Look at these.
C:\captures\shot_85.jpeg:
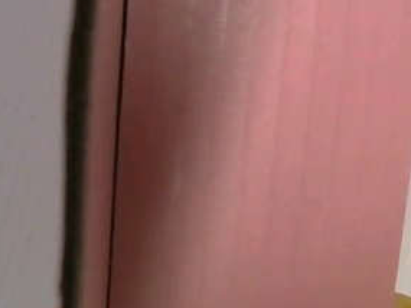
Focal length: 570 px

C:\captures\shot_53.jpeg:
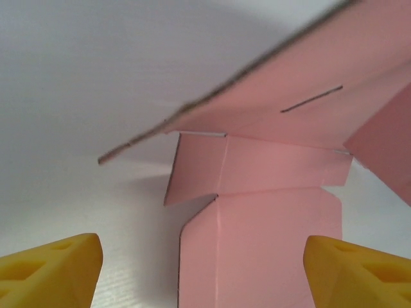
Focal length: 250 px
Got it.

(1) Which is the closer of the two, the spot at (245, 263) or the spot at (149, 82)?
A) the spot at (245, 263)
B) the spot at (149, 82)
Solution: B
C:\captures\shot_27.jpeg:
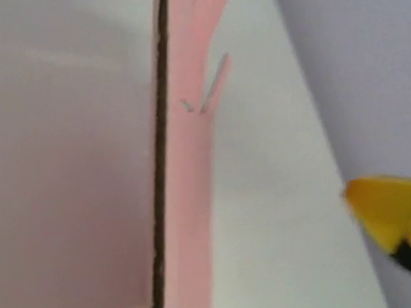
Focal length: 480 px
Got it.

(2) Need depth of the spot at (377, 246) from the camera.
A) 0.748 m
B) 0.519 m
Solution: A
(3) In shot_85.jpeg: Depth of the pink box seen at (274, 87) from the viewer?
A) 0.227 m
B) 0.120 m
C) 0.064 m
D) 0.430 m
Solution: C
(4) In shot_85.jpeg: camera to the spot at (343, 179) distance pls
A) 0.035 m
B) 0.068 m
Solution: B
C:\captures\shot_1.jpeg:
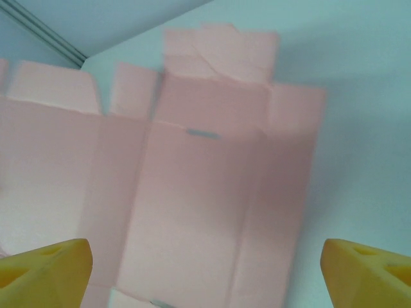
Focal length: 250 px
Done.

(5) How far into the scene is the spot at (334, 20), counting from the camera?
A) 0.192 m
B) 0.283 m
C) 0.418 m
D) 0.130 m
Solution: B
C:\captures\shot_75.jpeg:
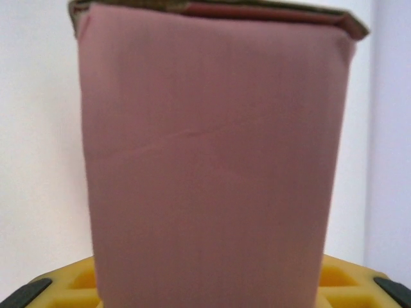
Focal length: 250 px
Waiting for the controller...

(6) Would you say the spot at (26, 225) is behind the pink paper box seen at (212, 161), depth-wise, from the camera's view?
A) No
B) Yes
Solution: B
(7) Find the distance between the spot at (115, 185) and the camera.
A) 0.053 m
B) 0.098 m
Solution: A
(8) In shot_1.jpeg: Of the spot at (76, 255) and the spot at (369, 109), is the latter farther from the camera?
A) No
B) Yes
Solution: B
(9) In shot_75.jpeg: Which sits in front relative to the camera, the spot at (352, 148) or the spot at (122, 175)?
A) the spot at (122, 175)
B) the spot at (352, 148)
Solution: A
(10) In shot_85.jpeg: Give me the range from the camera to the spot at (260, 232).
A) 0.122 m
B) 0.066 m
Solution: B
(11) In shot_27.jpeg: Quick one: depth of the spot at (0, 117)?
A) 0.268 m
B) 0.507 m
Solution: A
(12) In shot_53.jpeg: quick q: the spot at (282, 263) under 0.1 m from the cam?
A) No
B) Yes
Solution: A
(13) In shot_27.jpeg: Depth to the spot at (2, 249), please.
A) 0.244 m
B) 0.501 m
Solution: A
